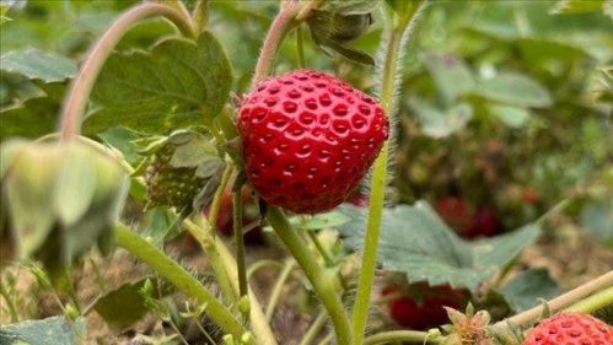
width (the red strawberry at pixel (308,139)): 28 millimetres
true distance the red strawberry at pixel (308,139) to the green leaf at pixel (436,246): 107 millimetres
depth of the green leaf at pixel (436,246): 425 millimetres
